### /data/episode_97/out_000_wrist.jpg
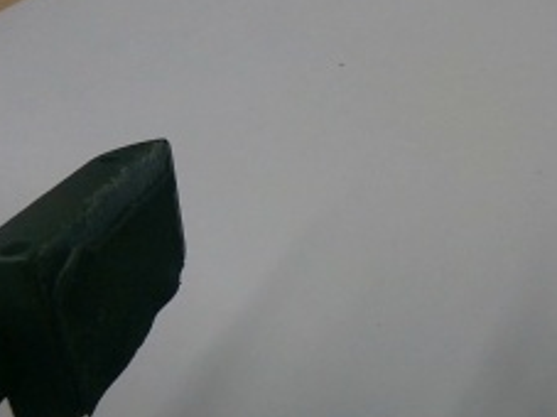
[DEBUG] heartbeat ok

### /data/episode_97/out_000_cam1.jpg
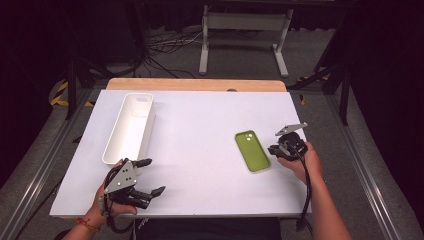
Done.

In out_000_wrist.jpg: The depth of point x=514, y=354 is 153 mm.
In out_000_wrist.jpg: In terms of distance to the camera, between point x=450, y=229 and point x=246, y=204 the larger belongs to point x=246, y=204.
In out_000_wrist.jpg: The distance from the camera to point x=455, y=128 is 229 mm.
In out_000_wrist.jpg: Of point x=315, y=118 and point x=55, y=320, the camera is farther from point x=315, y=118.
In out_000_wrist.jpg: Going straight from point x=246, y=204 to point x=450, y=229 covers 85 mm.
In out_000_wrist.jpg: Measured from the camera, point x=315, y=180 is 229 mm away.
